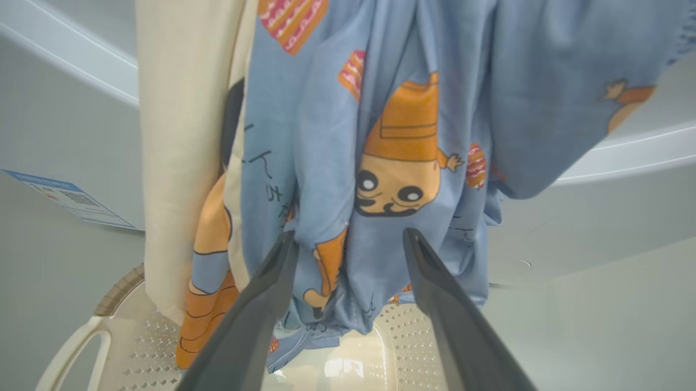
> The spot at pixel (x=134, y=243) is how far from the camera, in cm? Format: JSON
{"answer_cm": 30.3}
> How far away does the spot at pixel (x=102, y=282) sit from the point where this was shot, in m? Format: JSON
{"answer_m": 0.279}
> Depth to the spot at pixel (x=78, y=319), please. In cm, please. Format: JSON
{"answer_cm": 26.0}
